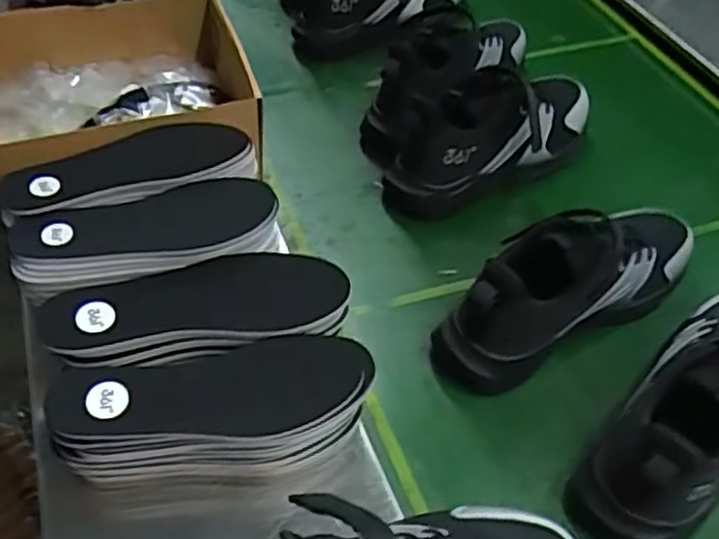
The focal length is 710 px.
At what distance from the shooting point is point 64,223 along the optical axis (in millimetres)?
530

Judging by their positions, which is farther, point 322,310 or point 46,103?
point 46,103

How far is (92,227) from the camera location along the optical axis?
536mm

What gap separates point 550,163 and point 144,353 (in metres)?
0.474

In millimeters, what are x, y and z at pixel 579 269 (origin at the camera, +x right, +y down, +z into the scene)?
(160, 0, 542)

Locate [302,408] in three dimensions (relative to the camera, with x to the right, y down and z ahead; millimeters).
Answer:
(-37, 90, 461)

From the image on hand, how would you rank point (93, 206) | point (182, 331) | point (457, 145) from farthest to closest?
point (457, 145)
point (93, 206)
point (182, 331)

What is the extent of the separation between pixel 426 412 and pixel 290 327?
0.151m

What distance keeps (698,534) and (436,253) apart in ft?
1.024

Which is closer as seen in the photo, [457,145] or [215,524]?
[215,524]

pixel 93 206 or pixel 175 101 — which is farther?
pixel 175 101

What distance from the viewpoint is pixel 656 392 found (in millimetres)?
509

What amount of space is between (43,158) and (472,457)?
0.424 meters

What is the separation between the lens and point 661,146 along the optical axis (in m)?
0.807

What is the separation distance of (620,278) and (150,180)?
1.263 feet

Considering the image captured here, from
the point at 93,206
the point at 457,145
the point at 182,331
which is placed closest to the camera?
the point at 182,331

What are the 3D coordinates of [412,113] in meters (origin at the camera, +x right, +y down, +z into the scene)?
(0.047, -0.142, 0.661)

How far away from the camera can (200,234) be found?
0.532 m

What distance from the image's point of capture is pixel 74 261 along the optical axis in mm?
515

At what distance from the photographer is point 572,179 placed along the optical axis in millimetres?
757

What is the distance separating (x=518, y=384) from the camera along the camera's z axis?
597 millimetres

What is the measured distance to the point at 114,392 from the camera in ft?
1.502

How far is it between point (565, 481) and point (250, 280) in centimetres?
27.9
